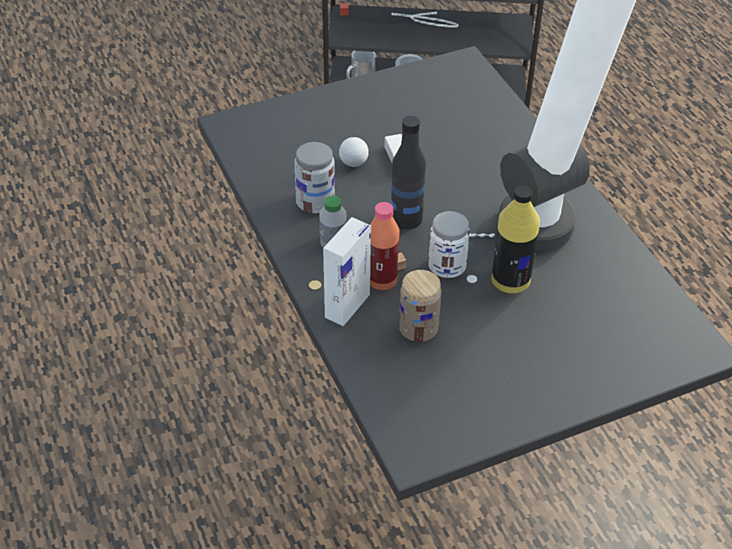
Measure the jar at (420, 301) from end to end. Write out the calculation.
Actual size: about 12.3 cm
Endpoints: (418, 341), (422, 270)
Apparent size = sqrt((422 - 418)^2 + (341 - 270)^2) = 71 px
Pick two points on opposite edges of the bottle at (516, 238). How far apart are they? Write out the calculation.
Actual size: about 6.8 cm
Endpoints: (496, 236), (536, 241)
Apparent size = sqrt((536 - 496)^2 + (241 - 236)^2) = 40 px
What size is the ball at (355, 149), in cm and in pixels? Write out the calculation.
Actual size: about 5.4 cm
Endpoints: (343, 162), (363, 142)
Apparent size = sqrt((363 - 343)^2 + (162 - 142)^2) = 28 px
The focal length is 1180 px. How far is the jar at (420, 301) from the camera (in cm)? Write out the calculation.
Depth = focal length * actual size / apparent size = 1180 * 12.3 / 71 = 204.4 cm
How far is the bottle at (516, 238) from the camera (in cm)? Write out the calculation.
Depth = focal length * actual size / apparent size = 1180 * 6.8 / 40 = 200.6 cm
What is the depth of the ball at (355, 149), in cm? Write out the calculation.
Depth = focal length * actual size / apparent size = 1180 * 5.4 / 28 = 227.6 cm
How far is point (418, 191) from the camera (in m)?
2.115
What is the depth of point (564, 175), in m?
2.044
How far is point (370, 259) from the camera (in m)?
2.027
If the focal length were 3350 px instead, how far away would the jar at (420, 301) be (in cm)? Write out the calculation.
Depth = focal length * actual size / apparent size = 3350 * 12.3 / 71 = 580.4 cm
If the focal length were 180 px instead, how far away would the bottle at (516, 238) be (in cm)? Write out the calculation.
Depth = focal length * actual size / apparent size = 180 * 6.8 / 40 = 30.6 cm
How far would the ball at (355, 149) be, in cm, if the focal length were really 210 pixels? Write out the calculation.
Depth = focal length * actual size / apparent size = 210 * 5.4 / 28 = 40.5 cm
